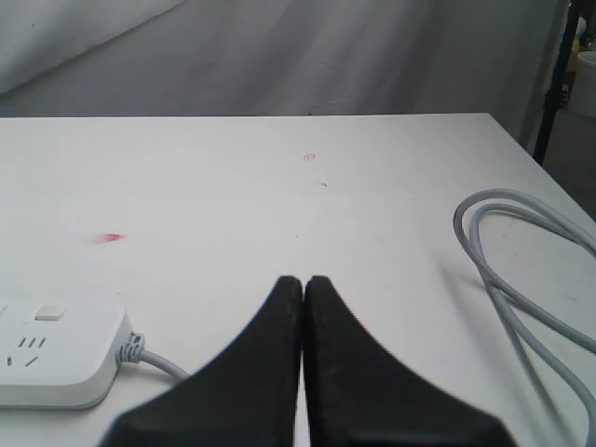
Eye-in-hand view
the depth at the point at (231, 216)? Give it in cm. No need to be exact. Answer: 46
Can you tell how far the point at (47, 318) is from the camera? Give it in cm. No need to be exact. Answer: 31
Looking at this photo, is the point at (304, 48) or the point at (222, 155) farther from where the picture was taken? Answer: point at (304, 48)
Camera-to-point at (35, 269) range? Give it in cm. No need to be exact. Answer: 40
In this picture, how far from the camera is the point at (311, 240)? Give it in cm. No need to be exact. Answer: 43
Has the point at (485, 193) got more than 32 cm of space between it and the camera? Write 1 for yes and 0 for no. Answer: 1
